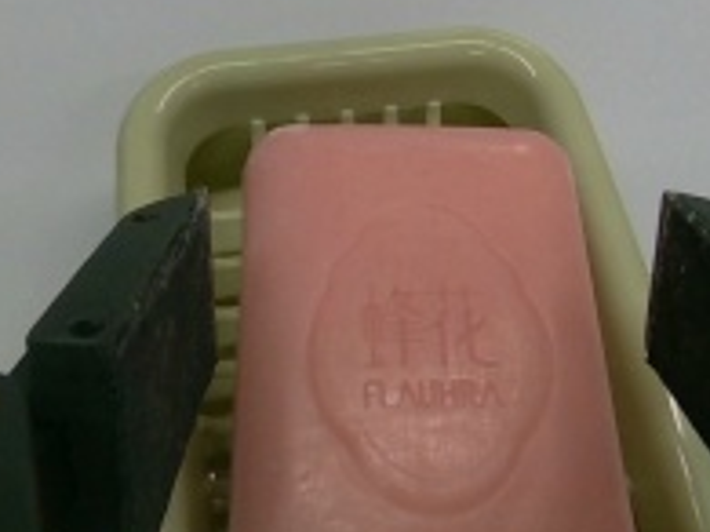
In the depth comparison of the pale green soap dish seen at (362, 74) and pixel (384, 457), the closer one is pixel (384, 457).
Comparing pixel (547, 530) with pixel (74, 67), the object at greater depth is pixel (74, 67).
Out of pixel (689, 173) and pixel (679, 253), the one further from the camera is pixel (689, 173).
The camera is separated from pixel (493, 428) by 10.3 cm.
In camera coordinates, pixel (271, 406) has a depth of 10.2 cm.
